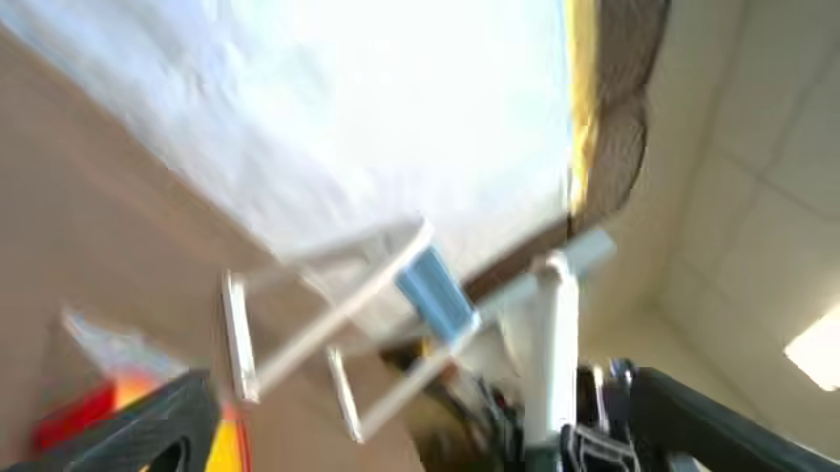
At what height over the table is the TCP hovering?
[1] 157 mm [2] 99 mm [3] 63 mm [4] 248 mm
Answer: [4] 248 mm
